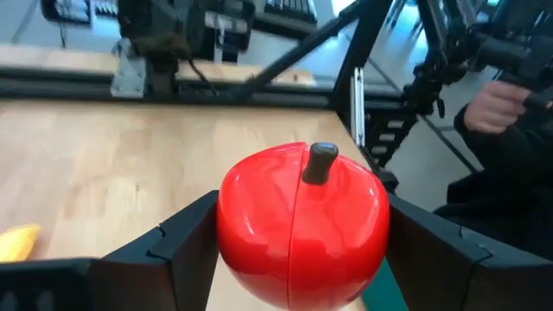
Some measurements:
the banana @ [18, 238] lateral offset from jaws: 0.266 meters left
Image vertical correction to aim the fingers at the banana @ [18, 238]: Down
the banana @ [18, 238] observed depth: 0.271 meters
